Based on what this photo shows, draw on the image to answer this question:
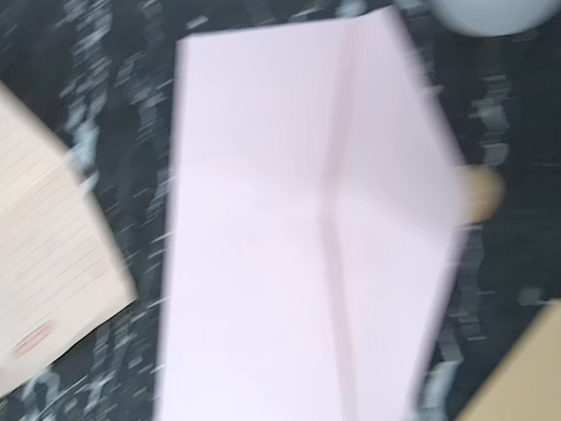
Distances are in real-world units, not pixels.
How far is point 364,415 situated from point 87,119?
236 mm

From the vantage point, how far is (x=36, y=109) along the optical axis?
30.5cm

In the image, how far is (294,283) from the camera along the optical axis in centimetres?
24.6

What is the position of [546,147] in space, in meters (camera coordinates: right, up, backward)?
(0.132, 0.029, -0.238)

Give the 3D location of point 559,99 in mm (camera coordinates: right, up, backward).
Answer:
(140, 52, -242)

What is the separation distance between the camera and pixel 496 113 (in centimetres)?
24.6

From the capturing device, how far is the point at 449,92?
0.831 ft

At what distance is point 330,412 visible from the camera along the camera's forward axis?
230mm

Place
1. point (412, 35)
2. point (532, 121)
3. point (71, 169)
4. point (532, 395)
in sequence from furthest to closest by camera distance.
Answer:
point (71, 169)
point (412, 35)
point (532, 121)
point (532, 395)

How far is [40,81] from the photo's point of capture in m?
0.309

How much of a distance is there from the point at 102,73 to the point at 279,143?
13.3cm

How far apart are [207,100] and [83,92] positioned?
0.296 feet

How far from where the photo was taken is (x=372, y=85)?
0.255m

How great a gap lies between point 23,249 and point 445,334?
0.837ft

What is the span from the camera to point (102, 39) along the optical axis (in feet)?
1.003

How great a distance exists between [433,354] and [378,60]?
14.8 centimetres

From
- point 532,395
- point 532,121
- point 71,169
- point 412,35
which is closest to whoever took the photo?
point 532,395

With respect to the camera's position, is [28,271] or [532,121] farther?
[28,271]

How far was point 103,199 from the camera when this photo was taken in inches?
11.06

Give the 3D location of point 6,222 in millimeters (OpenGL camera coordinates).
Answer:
(-181, -7, -290)

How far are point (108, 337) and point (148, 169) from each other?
3.81 inches

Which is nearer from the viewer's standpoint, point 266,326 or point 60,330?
point 266,326

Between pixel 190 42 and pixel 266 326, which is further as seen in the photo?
pixel 190 42
